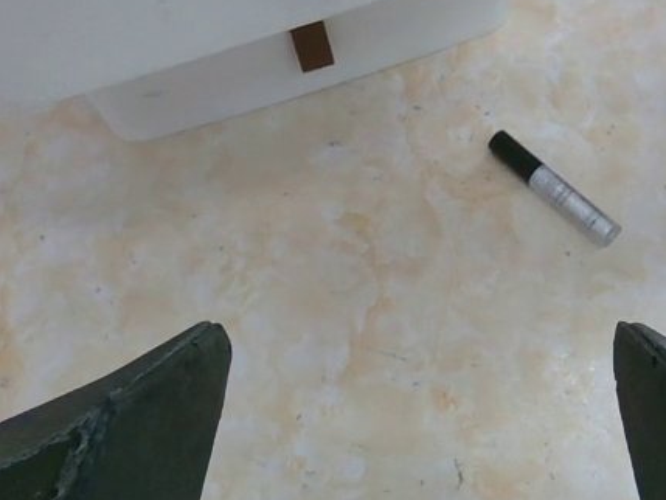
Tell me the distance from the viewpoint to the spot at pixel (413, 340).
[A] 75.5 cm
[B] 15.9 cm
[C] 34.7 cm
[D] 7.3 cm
[C] 34.7 cm

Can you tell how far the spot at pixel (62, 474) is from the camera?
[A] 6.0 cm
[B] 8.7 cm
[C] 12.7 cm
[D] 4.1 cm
[B] 8.7 cm

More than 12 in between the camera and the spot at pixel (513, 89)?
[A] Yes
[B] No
[A] Yes

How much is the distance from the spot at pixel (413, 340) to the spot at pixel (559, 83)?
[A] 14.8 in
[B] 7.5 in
[B] 7.5 in

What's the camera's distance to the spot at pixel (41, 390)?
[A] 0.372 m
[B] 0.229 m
[A] 0.372 m

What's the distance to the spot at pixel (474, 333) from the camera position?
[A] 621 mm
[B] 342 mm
[B] 342 mm

